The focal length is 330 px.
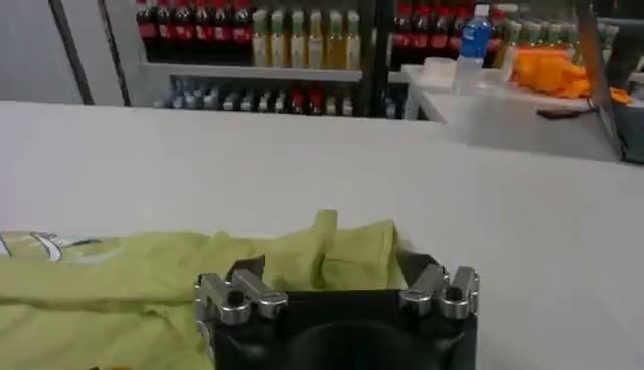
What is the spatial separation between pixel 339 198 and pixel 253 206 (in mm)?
105

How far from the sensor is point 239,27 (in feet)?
4.105

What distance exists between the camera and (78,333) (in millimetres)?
243

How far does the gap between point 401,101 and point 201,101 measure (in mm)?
839

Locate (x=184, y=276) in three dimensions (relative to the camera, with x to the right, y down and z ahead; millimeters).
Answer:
(-124, 75, 292)

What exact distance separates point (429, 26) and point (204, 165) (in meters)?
1.117

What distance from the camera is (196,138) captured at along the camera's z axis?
0.559m

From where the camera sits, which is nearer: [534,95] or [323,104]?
[534,95]

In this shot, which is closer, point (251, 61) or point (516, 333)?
point (516, 333)

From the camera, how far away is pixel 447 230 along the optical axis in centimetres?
36.7

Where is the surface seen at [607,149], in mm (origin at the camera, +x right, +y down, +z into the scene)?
(502, -75, 588)

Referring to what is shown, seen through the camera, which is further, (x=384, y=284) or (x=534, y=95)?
(x=534, y=95)

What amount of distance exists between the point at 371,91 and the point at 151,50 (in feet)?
2.940

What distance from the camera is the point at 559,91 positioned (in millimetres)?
870

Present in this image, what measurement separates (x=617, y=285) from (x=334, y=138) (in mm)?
416

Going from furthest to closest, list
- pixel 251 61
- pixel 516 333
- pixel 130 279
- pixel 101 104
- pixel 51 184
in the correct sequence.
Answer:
pixel 101 104
pixel 251 61
pixel 51 184
pixel 130 279
pixel 516 333

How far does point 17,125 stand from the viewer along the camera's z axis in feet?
1.892

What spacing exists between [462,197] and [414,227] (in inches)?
4.01

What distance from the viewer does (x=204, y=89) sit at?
147.1cm

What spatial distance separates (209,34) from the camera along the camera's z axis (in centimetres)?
125.3

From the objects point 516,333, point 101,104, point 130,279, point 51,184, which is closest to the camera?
point 516,333

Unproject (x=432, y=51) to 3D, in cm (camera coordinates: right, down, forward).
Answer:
(41.2, -54.1, 128.6)

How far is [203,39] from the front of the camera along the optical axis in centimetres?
126.6
